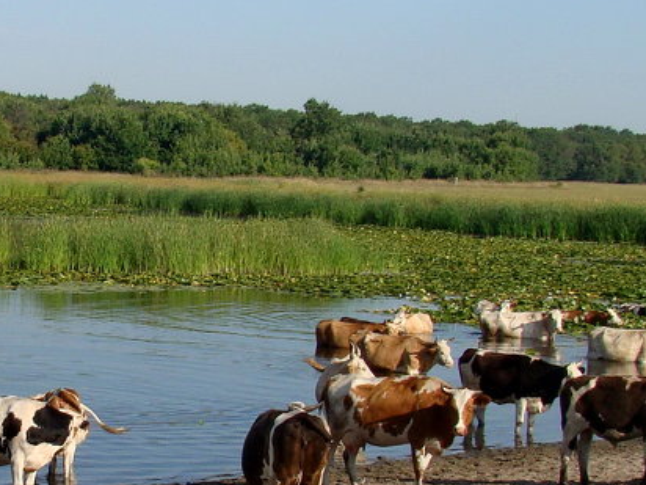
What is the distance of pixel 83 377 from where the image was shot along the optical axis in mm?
22768

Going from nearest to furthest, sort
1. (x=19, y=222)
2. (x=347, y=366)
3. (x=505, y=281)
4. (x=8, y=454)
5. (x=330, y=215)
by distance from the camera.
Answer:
(x=8, y=454) < (x=347, y=366) < (x=505, y=281) < (x=19, y=222) < (x=330, y=215)

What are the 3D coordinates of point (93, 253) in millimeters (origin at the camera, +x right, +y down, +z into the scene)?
(-6641, 325, 41272)

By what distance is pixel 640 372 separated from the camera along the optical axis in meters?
26.0

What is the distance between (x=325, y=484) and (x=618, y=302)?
2254 cm

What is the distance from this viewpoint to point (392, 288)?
3891 cm

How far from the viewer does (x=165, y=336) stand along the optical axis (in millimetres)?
28018

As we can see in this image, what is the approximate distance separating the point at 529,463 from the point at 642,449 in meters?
2.34

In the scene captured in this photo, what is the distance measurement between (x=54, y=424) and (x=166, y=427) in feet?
18.2

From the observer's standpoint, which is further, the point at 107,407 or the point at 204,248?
the point at 204,248

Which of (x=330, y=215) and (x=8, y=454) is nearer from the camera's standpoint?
(x=8, y=454)

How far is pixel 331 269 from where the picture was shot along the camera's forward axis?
4257 centimetres

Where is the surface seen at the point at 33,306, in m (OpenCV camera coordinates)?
(-6.57, 1.47, 32.28)

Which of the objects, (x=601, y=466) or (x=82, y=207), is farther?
(x=82, y=207)

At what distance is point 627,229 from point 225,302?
1100 inches

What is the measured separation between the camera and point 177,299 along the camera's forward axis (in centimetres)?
3514

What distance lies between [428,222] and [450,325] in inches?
1311

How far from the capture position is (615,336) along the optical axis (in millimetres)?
26269

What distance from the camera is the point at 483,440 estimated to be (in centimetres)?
1792

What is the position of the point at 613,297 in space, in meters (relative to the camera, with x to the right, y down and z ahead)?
(7.09, 1.35, 36.84)

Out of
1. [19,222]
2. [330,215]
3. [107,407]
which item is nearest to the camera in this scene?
[107,407]

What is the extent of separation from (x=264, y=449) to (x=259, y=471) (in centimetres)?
19

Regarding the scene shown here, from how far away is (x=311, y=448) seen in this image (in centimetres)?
1098
